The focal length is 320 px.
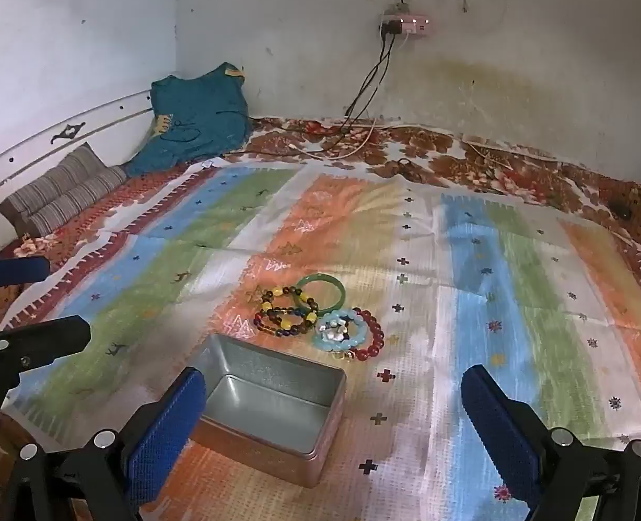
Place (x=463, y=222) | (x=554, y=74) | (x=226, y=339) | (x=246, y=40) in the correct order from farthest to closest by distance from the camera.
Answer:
1. (x=246, y=40)
2. (x=554, y=74)
3. (x=463, y=222)
4. (x=226, y=339)

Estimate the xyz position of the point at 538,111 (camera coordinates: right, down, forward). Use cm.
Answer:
(73.5, -53.5, 82.9)

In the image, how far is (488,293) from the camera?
43.7 centimetres

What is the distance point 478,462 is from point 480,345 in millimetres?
164

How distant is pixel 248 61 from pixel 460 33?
2.615 ft

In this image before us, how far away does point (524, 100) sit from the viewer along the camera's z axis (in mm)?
835

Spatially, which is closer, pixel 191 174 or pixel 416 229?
pixel 416 229

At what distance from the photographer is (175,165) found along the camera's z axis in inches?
35.96

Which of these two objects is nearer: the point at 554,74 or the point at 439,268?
the point at 439,268

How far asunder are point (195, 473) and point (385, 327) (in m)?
0.282

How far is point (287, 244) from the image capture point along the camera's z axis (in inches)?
21.75

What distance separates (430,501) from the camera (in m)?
0.209

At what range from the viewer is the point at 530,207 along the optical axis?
2.369 ft

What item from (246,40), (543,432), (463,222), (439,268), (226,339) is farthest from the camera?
(246,40)

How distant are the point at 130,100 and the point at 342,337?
1225 millimetres

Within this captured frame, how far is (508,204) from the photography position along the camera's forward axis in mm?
721

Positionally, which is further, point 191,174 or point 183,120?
point 183,120

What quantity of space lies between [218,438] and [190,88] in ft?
4.223

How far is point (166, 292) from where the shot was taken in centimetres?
44.2

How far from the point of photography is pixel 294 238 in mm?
569

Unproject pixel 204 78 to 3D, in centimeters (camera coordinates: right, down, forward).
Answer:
(-48.8, -76.0, 111.5)

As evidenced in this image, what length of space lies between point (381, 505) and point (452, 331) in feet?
0.806

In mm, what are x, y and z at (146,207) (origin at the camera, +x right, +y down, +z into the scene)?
(-428, -135, 699)
